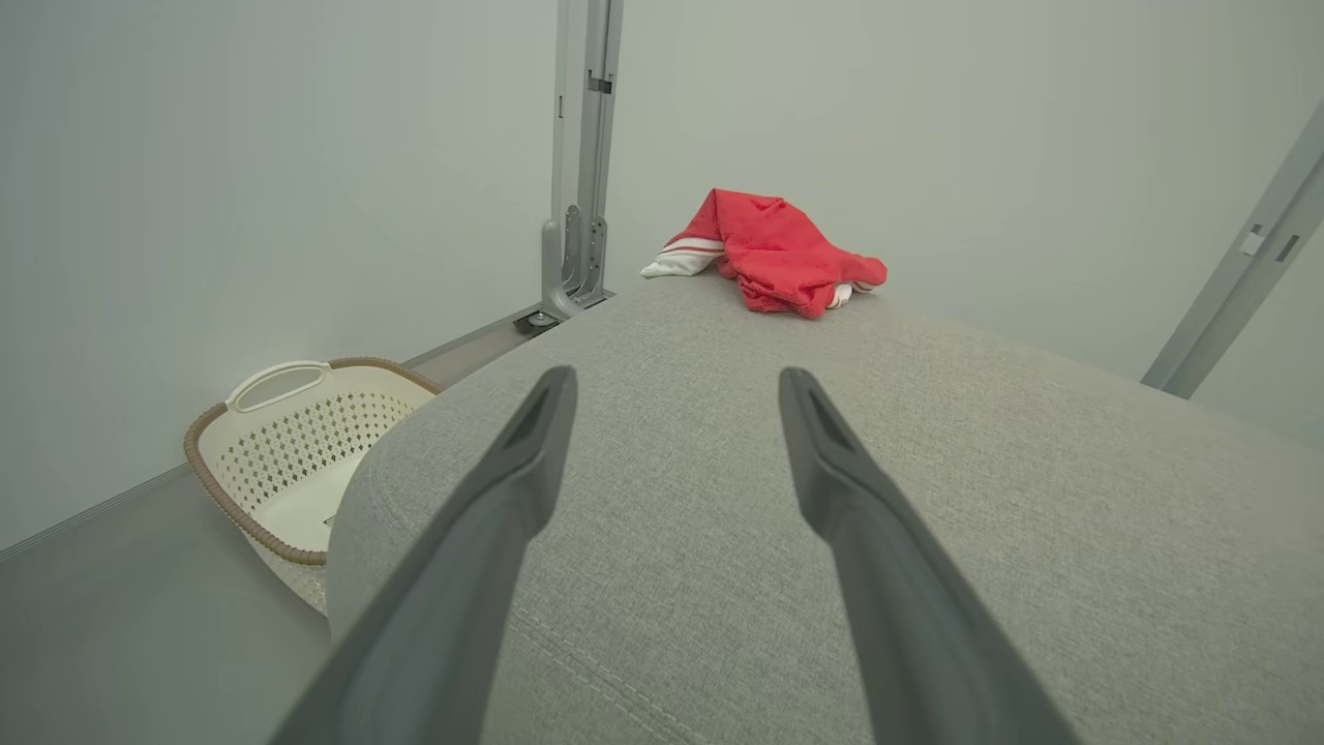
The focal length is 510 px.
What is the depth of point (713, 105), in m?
0.863
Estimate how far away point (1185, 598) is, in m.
0.236
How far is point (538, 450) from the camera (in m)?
0.080
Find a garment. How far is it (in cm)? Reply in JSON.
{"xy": [798, 275], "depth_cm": 45.1}
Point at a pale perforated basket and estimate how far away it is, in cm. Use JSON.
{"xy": [277, 446], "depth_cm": 61.8}
